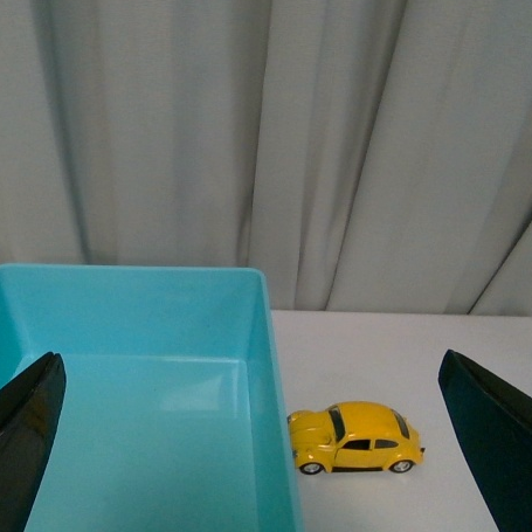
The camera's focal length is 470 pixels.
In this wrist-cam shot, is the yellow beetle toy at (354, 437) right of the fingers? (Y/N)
Y.

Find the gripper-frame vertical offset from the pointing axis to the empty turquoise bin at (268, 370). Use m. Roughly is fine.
Go 0.16 m down.

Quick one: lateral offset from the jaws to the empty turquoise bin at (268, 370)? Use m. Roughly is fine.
0.04 m to the right or so.

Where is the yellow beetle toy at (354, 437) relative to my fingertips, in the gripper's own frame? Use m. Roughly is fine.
It's 0.10 m to the right, 0.21 m down and 0.15 m forward in the gripper's frame.

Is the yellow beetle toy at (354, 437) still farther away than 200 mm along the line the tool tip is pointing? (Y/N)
N.

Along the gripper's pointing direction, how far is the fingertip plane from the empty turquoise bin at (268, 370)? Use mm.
It's 163 mm.

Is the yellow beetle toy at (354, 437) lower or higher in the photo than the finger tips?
In the photo, the yellow beetle toy at (354, 437) appears lower than the finger tips.

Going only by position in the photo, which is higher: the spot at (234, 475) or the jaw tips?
In the photo, the jaw tips appear higher than the spot at (234, 475).

